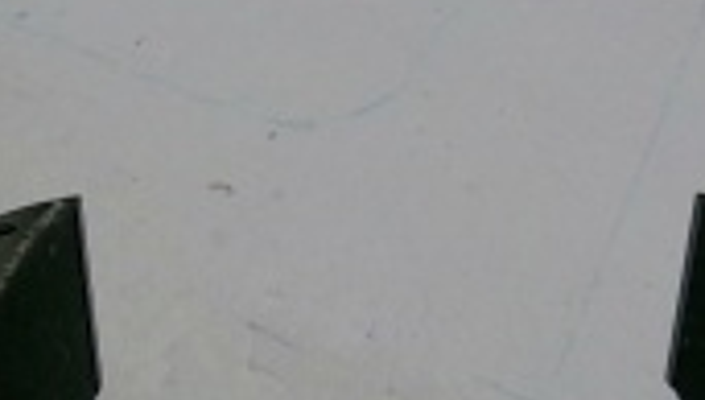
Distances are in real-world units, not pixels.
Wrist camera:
**Question:** dist the spot at (430, 187) to the spot at (439, 51)?
**Answer:** 6.1 cm.

**Question:** Depth estimate for the spot at (410, 241), please.
**Answer:** 21.7 cm.

**Question:** please estimate depth for the spot at (2, 14)
**Answer:** 27.0 cm.

**Question:** the spot at (298, 191) further from lens than the spot at (657, 18)
Answer yes or no.
**Answer:** No.

**Question:** i need the depth for the spot at (430, 187)
**Answer:** 23.1 cm.

